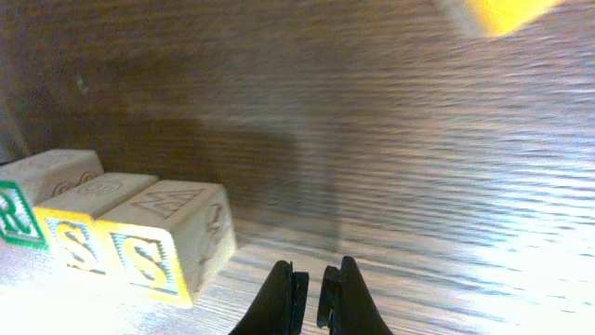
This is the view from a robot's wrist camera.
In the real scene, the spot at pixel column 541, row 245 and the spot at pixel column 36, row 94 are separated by 7.5 in, point to point.
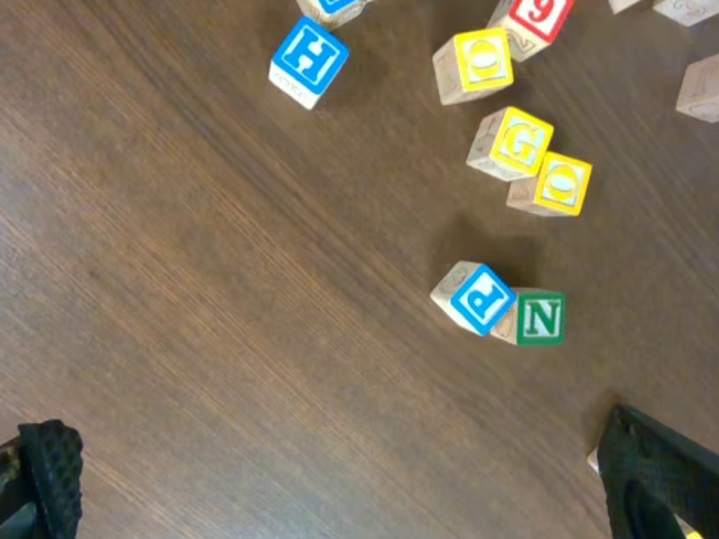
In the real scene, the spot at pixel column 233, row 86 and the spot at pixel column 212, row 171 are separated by 1.9 in, point to point.
